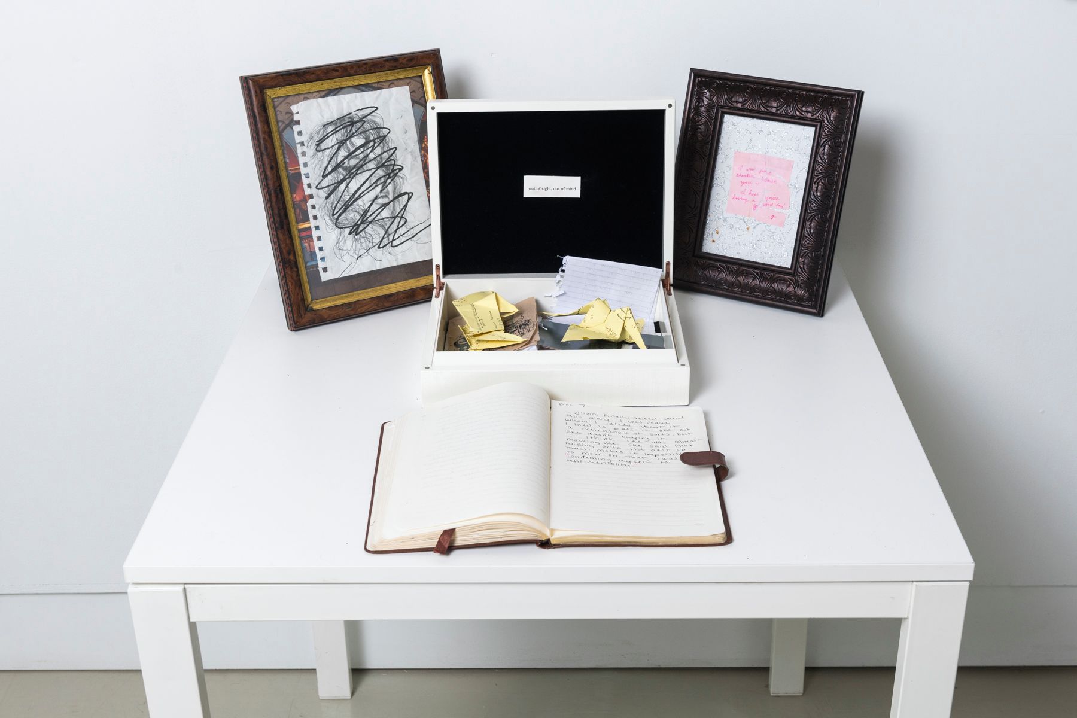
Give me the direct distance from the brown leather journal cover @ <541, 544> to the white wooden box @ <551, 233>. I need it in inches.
Approximately 17.7 in
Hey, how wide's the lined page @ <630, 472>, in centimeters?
Approximately 16.3 cm
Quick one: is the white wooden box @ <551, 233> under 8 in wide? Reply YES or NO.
NO
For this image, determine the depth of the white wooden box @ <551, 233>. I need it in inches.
Approximately 65.5 in
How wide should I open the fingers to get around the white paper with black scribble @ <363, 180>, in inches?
Approximately 5.0 in
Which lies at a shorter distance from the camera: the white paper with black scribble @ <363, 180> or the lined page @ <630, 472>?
The lined page
